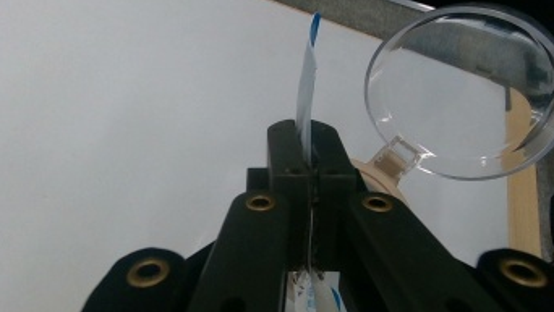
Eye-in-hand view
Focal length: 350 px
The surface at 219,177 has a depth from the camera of 27.4 cm.
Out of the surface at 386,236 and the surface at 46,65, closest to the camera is the surface at 386,236.
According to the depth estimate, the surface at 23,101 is 27.7 cm from the camera.
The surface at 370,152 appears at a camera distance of 30.7 cm.
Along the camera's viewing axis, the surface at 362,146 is 30.8 cm out.
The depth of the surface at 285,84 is 32.6 cm.
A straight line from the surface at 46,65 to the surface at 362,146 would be 27.9 cm long.
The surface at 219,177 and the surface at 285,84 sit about 11.1 cm from each other.
